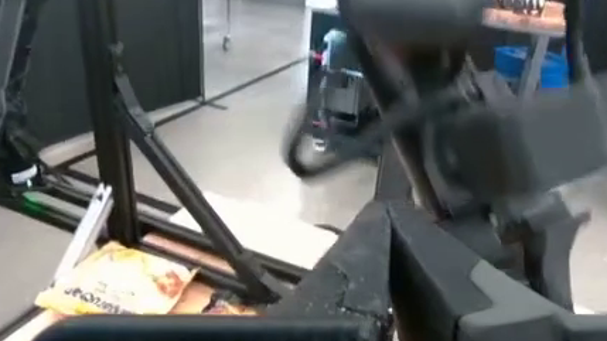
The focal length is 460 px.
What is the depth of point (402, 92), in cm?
21.6
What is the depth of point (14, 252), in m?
1.79
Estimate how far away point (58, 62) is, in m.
2.42
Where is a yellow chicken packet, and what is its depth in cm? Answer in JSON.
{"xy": [126, 280], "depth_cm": 54.3}
